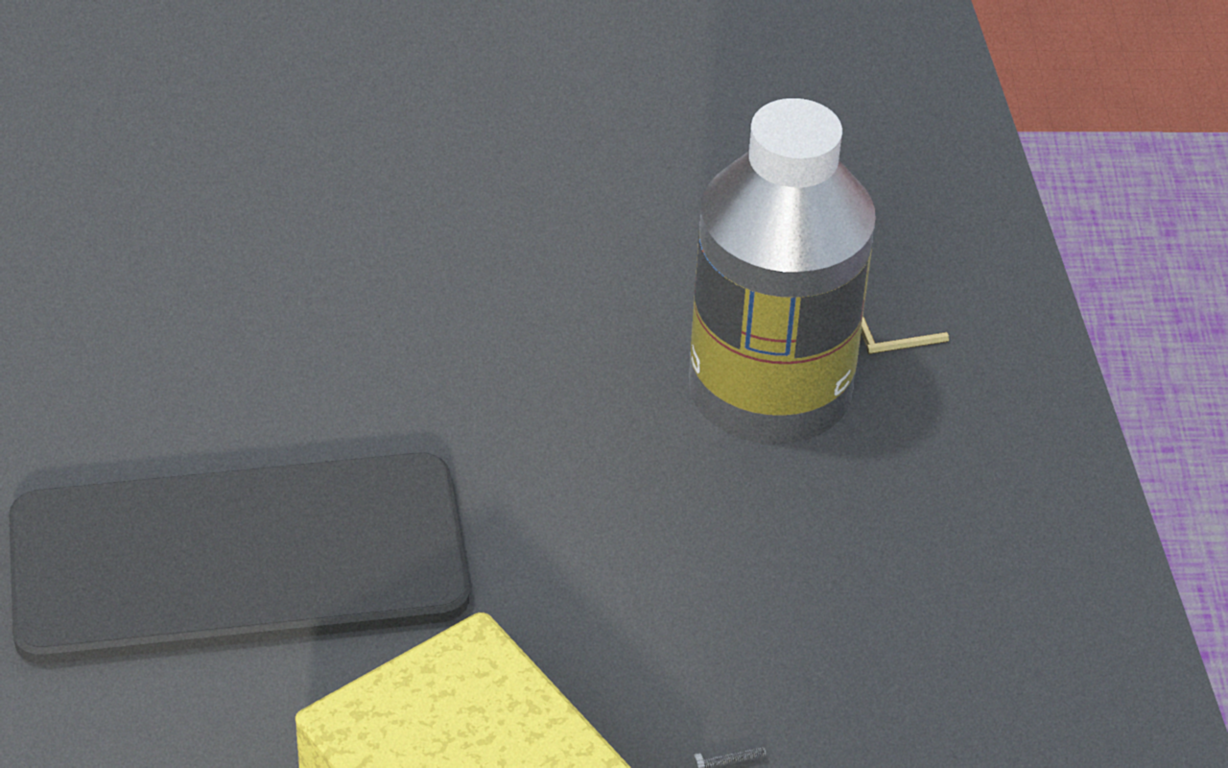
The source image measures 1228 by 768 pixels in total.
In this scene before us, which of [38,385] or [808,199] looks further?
[38,385]

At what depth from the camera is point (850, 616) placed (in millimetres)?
1003

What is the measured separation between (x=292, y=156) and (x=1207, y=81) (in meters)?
1.175

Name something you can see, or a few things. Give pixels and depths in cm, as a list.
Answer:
- bottle (781,280): 100.0 cm

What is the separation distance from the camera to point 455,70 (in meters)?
1.193

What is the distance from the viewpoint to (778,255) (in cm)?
99.6

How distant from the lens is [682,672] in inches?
38.75

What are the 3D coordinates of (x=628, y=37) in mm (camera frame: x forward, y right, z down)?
(1211, 6, -140)

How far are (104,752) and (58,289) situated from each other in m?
0.215

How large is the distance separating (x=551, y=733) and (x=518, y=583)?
0.100 m

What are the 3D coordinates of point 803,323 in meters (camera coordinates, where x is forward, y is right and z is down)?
(1.014, 0.064, -0.021)

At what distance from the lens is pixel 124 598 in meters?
0.988

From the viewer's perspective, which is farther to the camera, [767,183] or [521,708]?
[767,183]

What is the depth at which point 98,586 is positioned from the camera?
991 millimetres

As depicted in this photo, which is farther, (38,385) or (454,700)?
(38,385)

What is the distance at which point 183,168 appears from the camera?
1148 mm

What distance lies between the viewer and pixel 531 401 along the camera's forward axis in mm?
1068
